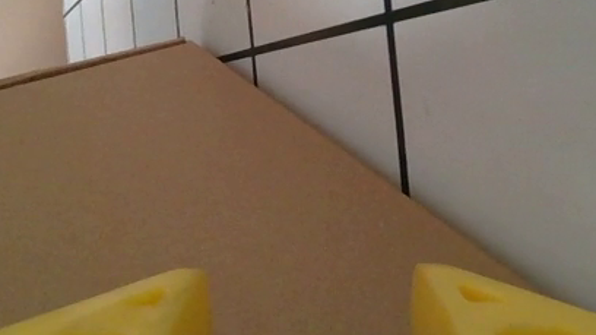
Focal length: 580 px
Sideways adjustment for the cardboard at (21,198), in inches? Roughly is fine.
left 3 in
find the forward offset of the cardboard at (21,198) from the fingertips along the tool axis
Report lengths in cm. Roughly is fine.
approximately 7 cm
